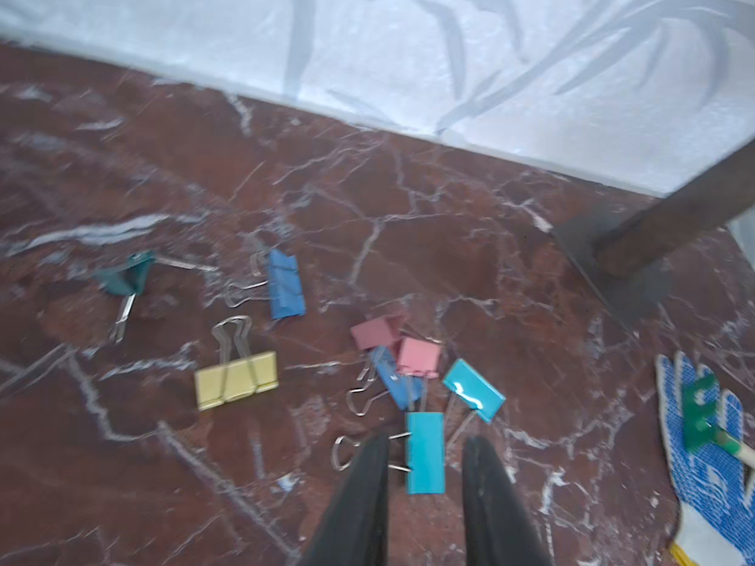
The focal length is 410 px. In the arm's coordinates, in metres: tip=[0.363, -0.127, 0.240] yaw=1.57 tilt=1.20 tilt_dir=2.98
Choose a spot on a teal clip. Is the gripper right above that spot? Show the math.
Teal clip: pixel (424, 462)
Where the gripper would land: (283, 541)
Gap right in the picture: about 0.088 m
Gap up in the picture: about 0.045 m
Picture right, in the arm's axes = (cos(yaw), sin(yaw)) = (cos(1.57), sin(1.57)) = (0.001, 1.000)
Picture up, in the arm's axes = (-sin(yaw), cos(yaw)) = (-1.000, 0.001)
Move = gap right * picture right + gap up * picture up = 0.088 * (0.001, 1.000) + 0.045 * (-1.000, 0.001) = (-0.045, 0.088) m
New position = tip + move = (0.363, -0.127) + (-0.045, 0.088) = (0.318, -0.039) m
Length of the move = sqrt((-0.045)^2 + 0.088^2) = 0.099 m
Lined up (within 0.02 m)? 0.099 >= 0.02, so no
